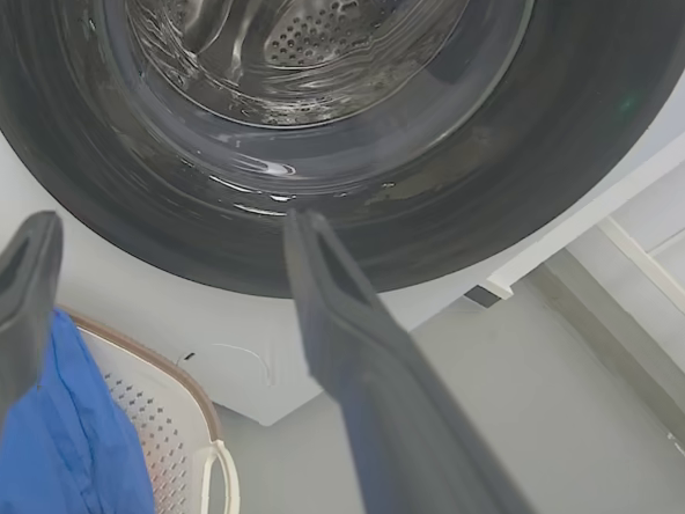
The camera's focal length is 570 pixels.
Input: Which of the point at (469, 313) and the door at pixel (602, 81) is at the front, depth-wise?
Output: The door at pixel (602, 81)
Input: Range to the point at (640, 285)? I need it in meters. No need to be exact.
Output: 1.97 meters
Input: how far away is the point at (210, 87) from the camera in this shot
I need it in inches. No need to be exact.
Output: 19 inches
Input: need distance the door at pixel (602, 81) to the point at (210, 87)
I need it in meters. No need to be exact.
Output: 0.29 meters
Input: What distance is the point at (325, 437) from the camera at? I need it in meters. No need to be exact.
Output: 0.87 meters
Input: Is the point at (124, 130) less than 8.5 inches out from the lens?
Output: No
